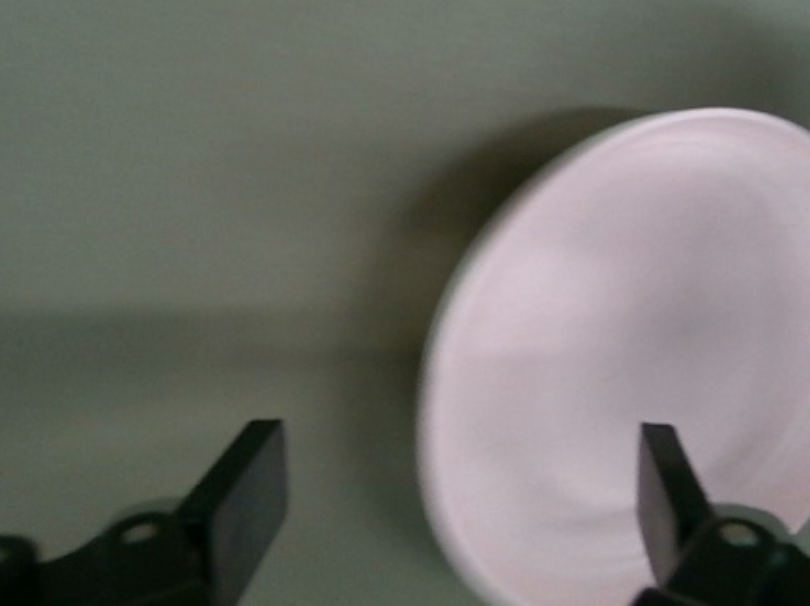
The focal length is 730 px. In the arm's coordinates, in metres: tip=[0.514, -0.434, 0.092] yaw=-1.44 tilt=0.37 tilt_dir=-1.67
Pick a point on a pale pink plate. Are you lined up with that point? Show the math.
Pale pink plate: pixel (668, 361)
Going straight down, the gripper lands at: (383, 349)
Error right in the image ≈ 0.100 m
Error up in the image ≈ -0.013 m
Image right, in the arm's axes = (cos(yaw), sin(yaw)) = (cos(-1.44), sin(-1.44)) = (0.130, -0.991)
Image up, in the arm's axes = (-sin(yaw), cos(yaw)) = (0.991, 0.130)
Move = error right × image right + error up × image up = 0.100 × (0.130, -0.991) + (-0.013) × (0.991, 0.130) = (0.000, -0.101) m
Goal = tip + move = (0.514, -0.434) + (0.000, -0.101) = (0.514, -0.535) m
Length of the move = √(0.000² + (-0.101)²) = 0.101 m
Lined up (within 0.02 m)? 0.101 ≥ 0.02, so no
